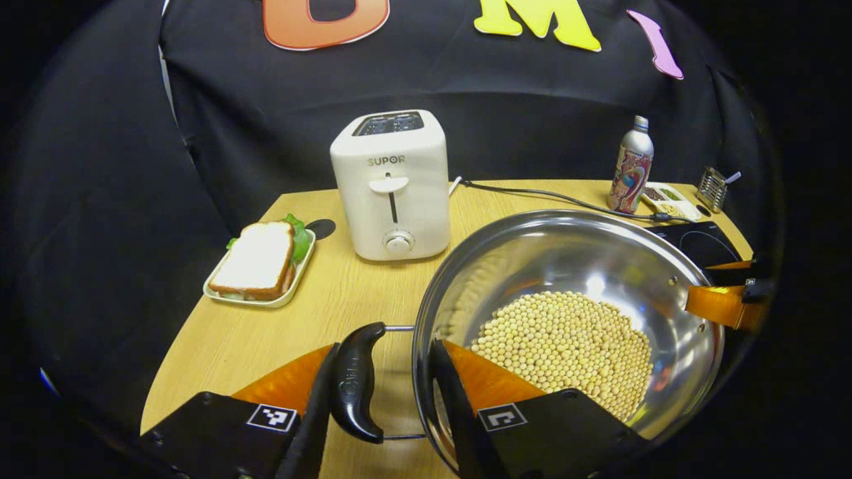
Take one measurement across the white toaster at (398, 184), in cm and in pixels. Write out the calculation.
True span: about 10.9 cm
Opposite edges: (340, 191), (447, 180)
Apparent span = sqrt((447 - 340)^2 + (191 - 180)^2) = 108 px
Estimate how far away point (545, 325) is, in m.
0.190
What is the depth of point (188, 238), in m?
0.468
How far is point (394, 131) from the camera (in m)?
0.274
